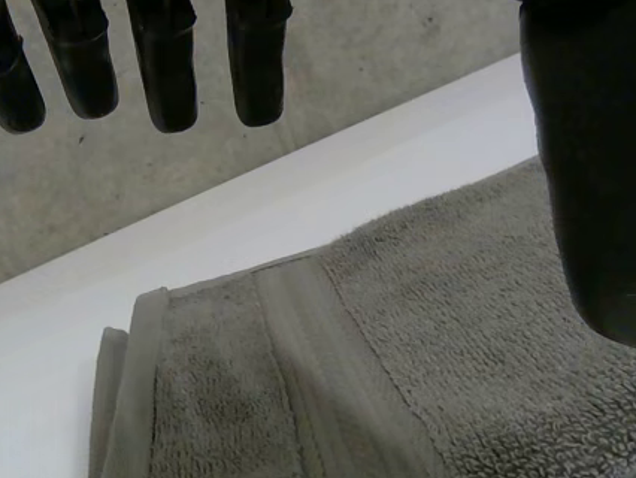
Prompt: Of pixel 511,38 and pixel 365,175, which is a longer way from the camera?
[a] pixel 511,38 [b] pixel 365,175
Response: a

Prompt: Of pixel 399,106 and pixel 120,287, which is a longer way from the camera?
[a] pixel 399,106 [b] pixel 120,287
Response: a

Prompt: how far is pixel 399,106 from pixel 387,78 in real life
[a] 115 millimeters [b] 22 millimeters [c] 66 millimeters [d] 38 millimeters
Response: d

